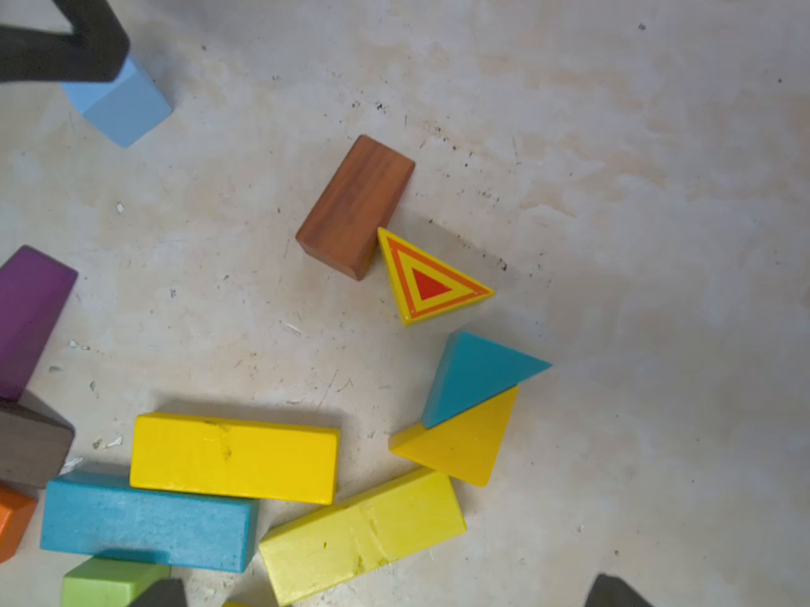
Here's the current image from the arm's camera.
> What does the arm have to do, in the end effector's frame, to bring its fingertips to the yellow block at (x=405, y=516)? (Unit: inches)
The hand-frame displacement from the fingertips to the yellow block at (x=405, y=516) is 0.2 in to the right, 2.2 in down and 2.8 in forward.
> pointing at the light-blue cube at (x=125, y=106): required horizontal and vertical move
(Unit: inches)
Shift 4.7 in to the left and 3.7 in up.
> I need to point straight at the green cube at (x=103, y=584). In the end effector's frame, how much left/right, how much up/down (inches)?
To center the green cube at (x=103, y=584) on the tool axis, the gripper moves 4.6 in to the left and 2.6 in down.
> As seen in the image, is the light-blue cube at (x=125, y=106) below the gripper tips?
Nope.
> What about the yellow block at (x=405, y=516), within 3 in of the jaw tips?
Nope
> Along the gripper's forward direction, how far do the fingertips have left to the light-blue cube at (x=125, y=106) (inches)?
Looks like 5.8 in.
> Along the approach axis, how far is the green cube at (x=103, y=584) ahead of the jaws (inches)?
Around 1.9 in to go.
